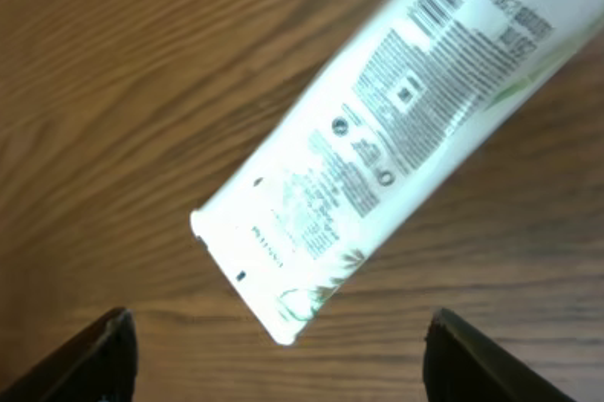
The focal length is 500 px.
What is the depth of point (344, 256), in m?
0.19
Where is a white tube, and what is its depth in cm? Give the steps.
Pixel: (407, 110)
Edges: (378, 9), (497, 126)
Size in pixels = sqrt((497 - 378)^2 + (126 - 9)^2) = 167 px
Actual size ≈ 5.3 cm
Distance = focal length * actual size / size in pixels = 500 * 5.3 / 167 = 15.9 cm
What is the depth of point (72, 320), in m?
0.32
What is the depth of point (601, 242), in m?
0.17
